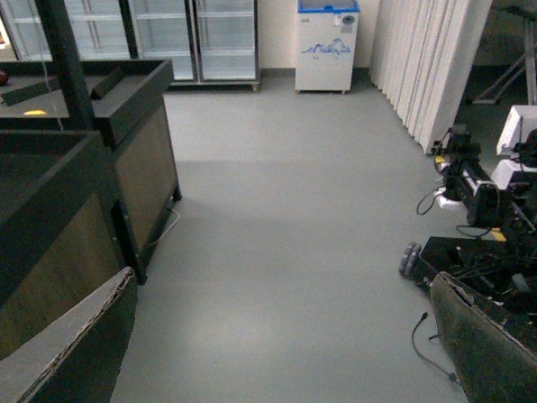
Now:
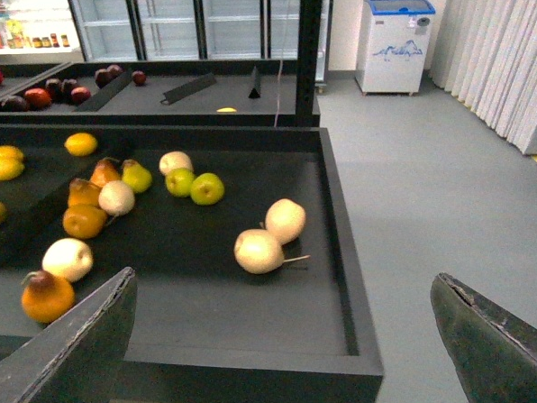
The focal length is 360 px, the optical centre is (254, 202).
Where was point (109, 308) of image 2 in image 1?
on the gripper
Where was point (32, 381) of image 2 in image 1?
on the gripper
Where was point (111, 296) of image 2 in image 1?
on the gripper
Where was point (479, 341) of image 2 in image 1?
on the gripper
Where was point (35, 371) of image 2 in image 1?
on the gripper
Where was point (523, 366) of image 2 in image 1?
on the gripper
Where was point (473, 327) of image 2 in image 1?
on the gripper
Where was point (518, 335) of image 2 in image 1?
on the gripper
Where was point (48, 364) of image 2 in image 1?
on the gripper
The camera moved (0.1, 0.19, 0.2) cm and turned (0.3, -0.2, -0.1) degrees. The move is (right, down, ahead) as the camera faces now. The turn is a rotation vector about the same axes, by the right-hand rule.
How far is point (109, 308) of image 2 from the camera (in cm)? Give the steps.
In image 1: it moves with the camera, so can't triangulate
Depth ≈ 8.2 cm
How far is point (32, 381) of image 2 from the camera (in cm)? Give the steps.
In image 1: it moves with the camera, so can't triangulate
Depth ≈ 6.2 cm
